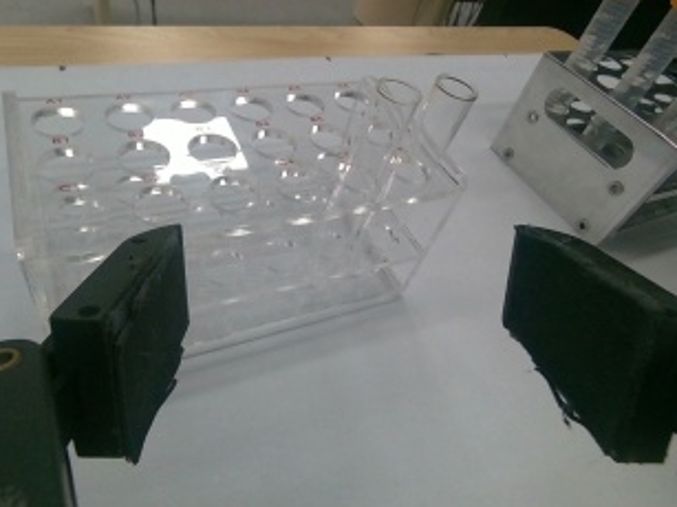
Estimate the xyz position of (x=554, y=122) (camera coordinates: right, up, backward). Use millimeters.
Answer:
(134, 82, -310)

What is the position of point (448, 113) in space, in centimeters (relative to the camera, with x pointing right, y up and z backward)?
(3.8, 4.9, -17.0)

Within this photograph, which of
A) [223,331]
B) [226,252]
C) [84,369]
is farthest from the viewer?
[223,331]

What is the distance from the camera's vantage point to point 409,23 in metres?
1.803

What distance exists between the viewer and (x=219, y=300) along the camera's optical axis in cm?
18.2

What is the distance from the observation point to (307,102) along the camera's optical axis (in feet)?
0.678

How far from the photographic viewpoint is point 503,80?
0.443 meters

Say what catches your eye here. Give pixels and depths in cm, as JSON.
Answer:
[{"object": "metal rack", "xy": [603, 150], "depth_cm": 29.4}]

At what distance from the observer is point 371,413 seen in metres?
0.194

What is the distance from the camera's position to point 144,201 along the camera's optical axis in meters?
0.145

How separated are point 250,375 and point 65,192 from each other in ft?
0.322

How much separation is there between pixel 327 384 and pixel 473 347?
0.247 feet

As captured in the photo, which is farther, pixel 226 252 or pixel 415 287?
pixel 415 287

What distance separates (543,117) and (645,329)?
27.5 cm

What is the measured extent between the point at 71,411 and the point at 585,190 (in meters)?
0.306

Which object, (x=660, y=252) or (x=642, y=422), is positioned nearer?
(x=642, y=422)

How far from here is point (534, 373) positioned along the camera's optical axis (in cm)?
22.9

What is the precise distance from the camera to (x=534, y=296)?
96mm
